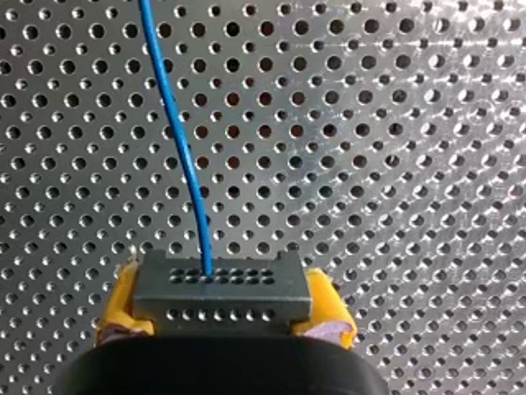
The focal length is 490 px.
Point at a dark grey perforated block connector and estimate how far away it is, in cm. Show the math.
Pixel: (250, 300)
Edge pixels: (135, 292), (308, 292)
Size in pixels = 308 - 135 = 173 px
True size ≈ 3.9 cm
Distance = focal length × true size / size in pixels = 490 × 3.9 / 173 = 11.0 cm
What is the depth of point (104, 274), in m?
0.351
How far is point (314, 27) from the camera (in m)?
0.290
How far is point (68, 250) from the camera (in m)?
0.346
